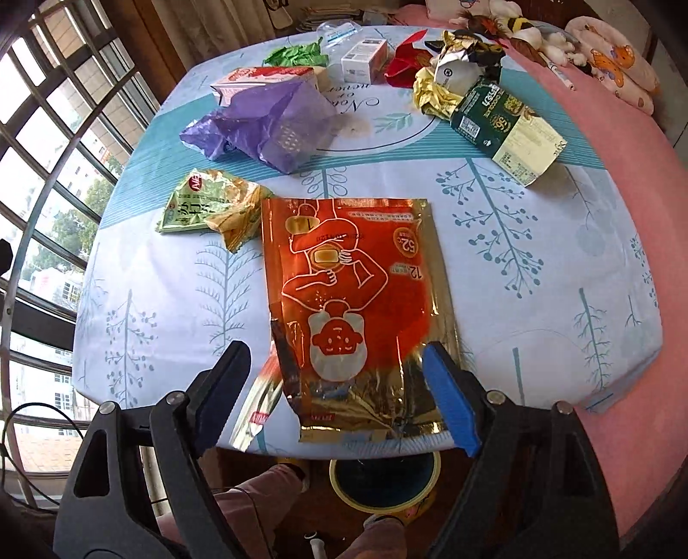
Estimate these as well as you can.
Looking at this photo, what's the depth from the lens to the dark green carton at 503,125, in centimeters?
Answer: About 15.7cm
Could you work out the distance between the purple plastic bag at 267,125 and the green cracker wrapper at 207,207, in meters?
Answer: About 0.086m
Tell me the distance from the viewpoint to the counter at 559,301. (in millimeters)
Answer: About 141mm
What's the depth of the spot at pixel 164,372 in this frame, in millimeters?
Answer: About 160mm
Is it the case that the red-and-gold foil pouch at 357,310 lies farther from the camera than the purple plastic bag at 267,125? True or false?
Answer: False
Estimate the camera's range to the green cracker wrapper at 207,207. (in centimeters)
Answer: About 20.4cm
